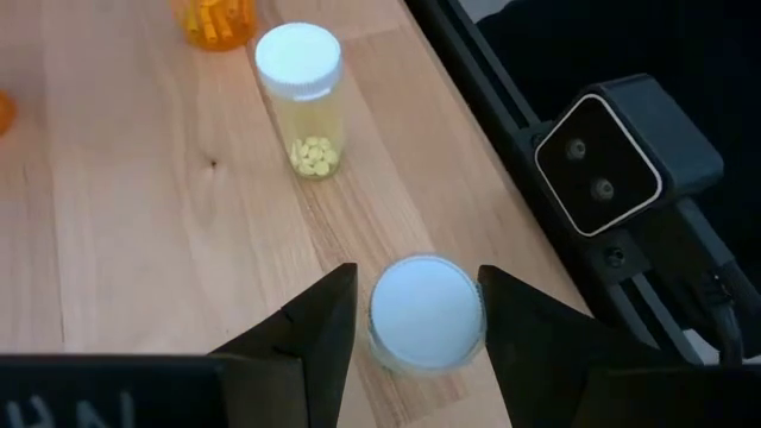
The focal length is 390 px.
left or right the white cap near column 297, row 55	left
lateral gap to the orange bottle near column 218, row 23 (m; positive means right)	-0.093
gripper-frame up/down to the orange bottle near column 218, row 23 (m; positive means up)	0.082
